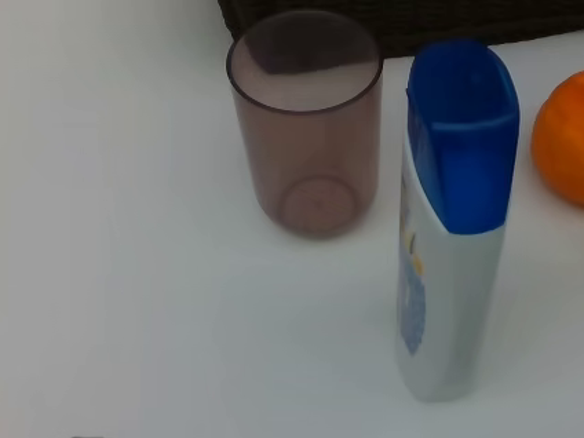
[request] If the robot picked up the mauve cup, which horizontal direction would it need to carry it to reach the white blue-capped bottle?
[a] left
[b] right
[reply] b
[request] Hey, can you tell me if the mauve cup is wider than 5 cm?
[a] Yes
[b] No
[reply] a
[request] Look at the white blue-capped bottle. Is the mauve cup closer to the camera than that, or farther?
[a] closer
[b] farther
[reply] b
